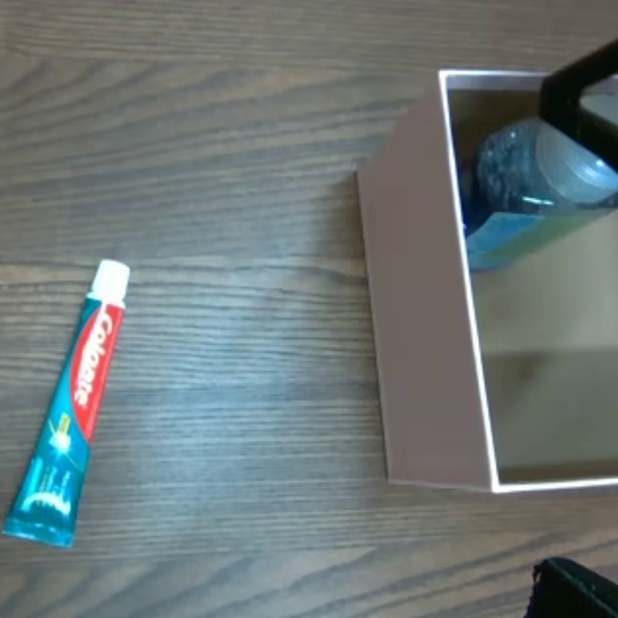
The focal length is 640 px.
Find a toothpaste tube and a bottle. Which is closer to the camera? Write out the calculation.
Toothpaste tube: at (48, 503), depth ≈ 31.3 cm
Bottle: at (540, 187), depth ≈ 27.4 cm
Comparison: 27.4 < 31.3
Closer: bottle
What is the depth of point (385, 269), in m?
0.347
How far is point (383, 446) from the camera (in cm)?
35.6
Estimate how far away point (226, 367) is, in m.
0.350
